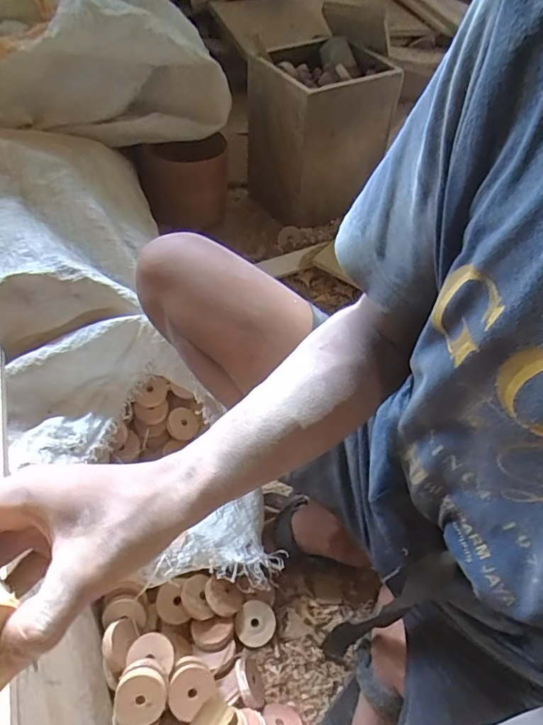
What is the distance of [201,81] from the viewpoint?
2.751ft

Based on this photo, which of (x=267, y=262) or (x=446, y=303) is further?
(x=267, y=262)

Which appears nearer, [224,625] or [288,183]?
[224,625]

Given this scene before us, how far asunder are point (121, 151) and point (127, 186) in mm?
114

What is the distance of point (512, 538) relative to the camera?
30.2 centimetres

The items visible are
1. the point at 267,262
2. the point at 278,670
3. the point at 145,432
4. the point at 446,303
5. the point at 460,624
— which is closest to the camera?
the point at 446,303

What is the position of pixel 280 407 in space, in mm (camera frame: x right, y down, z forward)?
(6, 30, 319)

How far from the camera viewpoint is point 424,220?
292 mm

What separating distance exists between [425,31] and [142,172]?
4.693 ft

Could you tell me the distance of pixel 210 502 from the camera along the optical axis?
271 mm

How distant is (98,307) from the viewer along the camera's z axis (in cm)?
68.7

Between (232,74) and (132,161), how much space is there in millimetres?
632

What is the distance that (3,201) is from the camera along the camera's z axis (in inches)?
28.73

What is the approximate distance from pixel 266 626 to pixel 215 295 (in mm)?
415

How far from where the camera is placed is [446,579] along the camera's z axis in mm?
374

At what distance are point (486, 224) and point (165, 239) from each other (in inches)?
15.29

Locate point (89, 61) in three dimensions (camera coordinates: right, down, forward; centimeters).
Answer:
(-29.0, -48.1, 76.1)

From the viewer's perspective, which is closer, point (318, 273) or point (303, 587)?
point (303, 587)

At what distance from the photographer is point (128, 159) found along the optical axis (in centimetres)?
90.6

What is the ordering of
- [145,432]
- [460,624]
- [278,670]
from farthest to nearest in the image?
1. [145,432]
2. [278,670]
3. [460,624]

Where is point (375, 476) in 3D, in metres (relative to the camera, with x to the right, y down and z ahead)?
(0.099, 0.109, 0.455)

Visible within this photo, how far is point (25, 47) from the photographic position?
0.702m

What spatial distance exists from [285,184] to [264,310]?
578 millimetres
